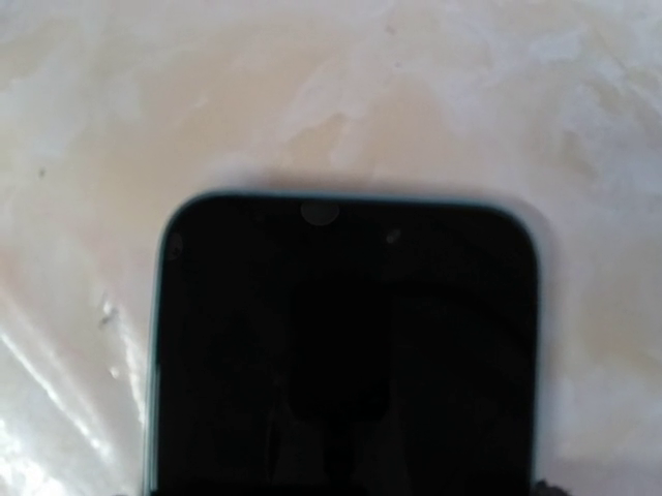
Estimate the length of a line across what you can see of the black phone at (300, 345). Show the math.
Actual span ≈ 7.3 cm
Edges: (153, 342), (536, 351)
Apparent span = √((536 − 153)² + (351 − 342)²) = 383 px
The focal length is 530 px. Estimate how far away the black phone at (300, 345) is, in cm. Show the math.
Distance from the camera = focal length × actual span / apparent span = 530 × 7.3 / 383 = 10.1 cm
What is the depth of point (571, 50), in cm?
11.3
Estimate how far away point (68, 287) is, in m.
0.104
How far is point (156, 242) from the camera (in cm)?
10.6
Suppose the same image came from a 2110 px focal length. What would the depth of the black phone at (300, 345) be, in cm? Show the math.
Distance from the camera = focal length × actual span / apparent span = 2110 × 7.3 / 383 = 40.2 cm
